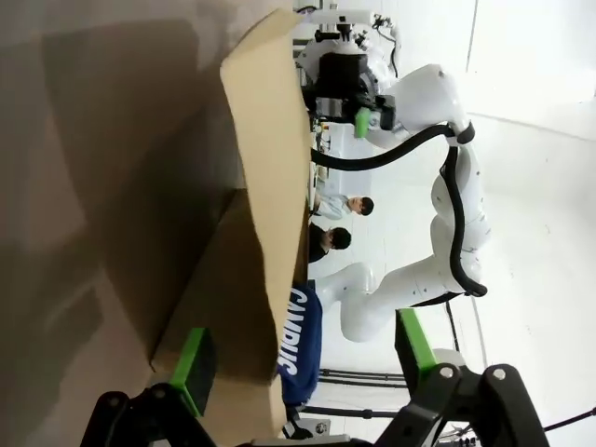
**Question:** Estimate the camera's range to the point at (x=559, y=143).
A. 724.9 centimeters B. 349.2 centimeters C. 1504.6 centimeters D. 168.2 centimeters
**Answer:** B. 349.2 centimeters

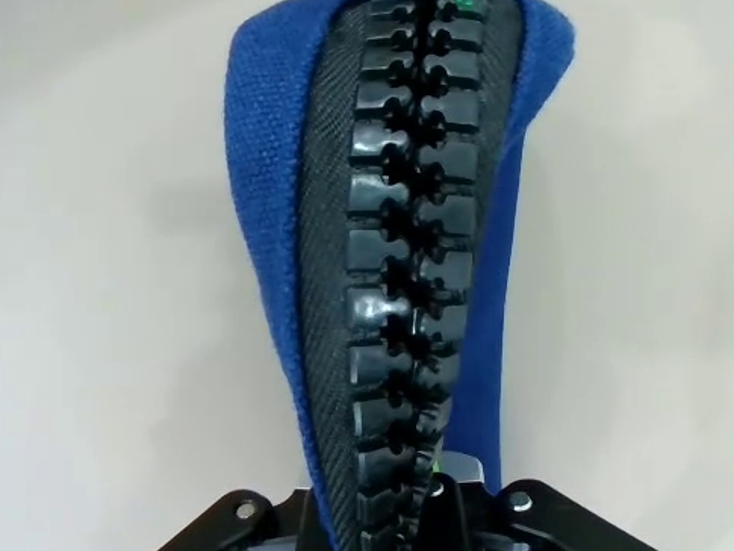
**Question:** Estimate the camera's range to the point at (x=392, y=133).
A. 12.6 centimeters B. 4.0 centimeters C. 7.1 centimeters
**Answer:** C. 7.1 centimeters

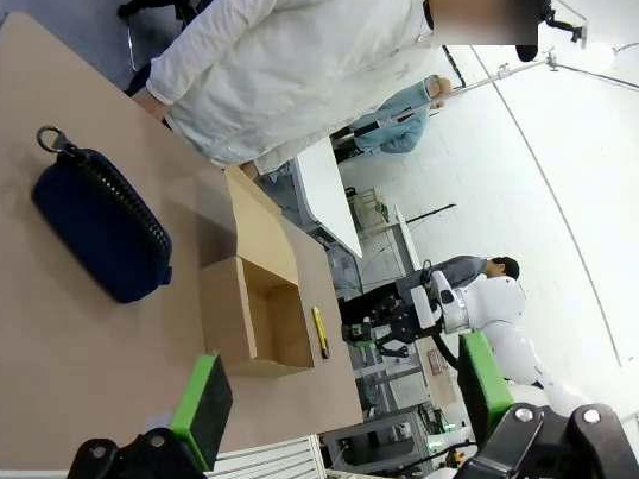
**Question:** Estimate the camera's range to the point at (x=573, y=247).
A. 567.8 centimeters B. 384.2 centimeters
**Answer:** B. 384.2 centimeters

